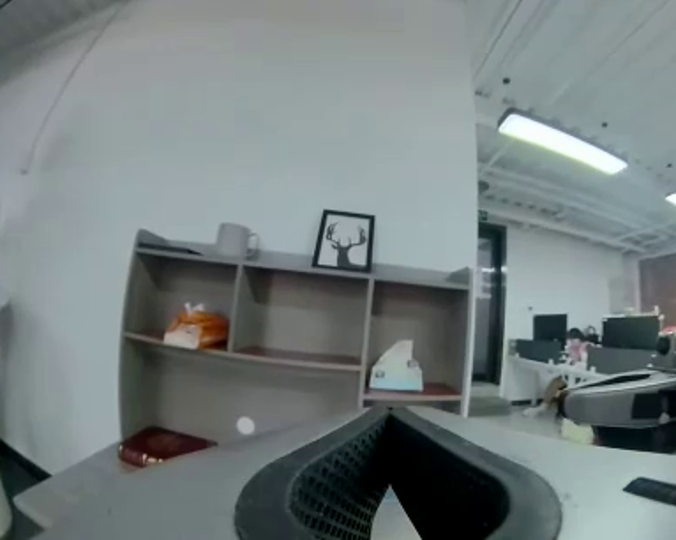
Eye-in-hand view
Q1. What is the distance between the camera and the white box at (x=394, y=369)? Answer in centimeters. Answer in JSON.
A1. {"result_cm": 63.1}

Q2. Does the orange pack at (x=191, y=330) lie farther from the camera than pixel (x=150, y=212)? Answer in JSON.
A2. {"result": false}

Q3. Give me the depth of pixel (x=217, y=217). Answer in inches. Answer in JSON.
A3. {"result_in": 31.1}

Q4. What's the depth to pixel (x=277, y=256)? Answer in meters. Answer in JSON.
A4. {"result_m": 0.765}

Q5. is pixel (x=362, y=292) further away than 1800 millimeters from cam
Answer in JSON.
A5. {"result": false}

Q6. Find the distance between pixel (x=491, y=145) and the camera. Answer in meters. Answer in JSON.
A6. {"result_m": 2.123}

